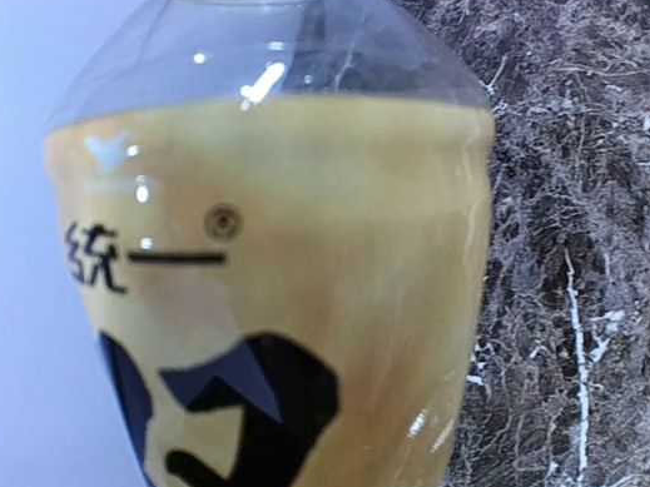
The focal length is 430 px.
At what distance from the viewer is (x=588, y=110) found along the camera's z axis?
1.070 ft

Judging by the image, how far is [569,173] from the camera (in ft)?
1.080

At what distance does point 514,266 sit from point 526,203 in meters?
0.057

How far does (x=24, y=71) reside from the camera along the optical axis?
0.434 m

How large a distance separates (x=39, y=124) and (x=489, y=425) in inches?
23.91

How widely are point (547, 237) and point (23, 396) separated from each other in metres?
0.629

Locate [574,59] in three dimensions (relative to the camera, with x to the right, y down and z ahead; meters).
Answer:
(0.243, -0.176, 0.343)

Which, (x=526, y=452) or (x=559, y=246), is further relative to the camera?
(x=559, y=246)

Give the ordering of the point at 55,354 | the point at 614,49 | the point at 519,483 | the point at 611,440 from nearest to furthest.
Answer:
the point at 611,440 < the point at 519,483 < the point at 614,49 < the point at 55,354

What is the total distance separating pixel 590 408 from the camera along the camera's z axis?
26.8cm

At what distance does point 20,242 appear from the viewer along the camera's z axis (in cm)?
44.7

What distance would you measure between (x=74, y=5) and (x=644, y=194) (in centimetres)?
70.3

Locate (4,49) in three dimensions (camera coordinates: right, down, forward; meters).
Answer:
(-0.414, -0.258, 0.411)

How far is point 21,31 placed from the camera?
16.67 inches

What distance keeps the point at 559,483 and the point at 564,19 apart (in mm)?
428

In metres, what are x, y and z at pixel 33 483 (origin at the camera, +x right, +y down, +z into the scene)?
(-0.403, 0.340, 0.437)

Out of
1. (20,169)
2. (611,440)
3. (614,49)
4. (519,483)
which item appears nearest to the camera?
(611,440)

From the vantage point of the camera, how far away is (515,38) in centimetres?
39.5

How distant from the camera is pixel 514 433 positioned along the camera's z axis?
1.001 ft

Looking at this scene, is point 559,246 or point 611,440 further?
point 559,246

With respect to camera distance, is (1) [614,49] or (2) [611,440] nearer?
(2) [611,440]

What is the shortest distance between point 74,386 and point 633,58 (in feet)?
2.451

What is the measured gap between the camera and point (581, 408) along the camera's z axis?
273 mm
